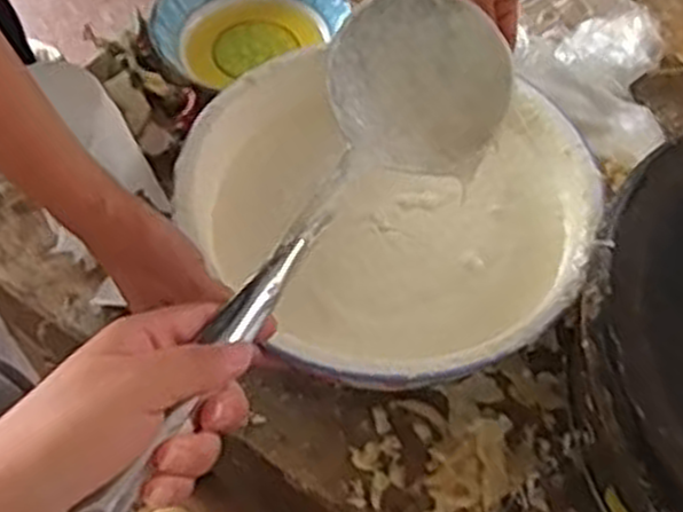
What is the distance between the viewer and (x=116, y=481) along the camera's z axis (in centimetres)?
38.1

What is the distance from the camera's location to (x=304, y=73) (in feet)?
2.28

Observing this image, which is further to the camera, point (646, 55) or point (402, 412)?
point (646, 55)

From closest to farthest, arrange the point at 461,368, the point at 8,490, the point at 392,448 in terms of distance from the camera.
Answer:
the point at 8,490 < the point at 461,368 < the point at 392,448

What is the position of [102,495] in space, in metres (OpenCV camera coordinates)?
(-0.092, 0.093, 0.378)

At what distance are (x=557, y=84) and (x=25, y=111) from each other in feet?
1.45

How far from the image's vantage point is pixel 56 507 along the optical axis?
366mm

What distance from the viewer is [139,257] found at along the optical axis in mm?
515

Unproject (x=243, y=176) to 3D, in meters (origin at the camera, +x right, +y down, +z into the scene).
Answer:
(-0.072, -0.059, 0.690)

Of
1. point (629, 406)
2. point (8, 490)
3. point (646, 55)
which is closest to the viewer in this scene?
point (8, 490)

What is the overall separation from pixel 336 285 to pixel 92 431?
11.31 inches

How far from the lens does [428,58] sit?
22.23 inches

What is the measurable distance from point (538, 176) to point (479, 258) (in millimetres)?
92

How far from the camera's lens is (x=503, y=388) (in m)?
0.66

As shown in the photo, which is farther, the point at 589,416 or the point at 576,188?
the point at 576,188

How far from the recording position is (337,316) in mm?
617

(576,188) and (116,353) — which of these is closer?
(116,353)

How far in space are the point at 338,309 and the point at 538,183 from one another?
0.618 ft

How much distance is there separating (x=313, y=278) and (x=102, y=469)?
0.28 m

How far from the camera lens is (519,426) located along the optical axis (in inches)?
25.29

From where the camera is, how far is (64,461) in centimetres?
35.8

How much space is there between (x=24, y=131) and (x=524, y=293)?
0.33 m

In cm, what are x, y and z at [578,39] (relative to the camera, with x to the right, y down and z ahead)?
(21.1, -19.3, 79.2)
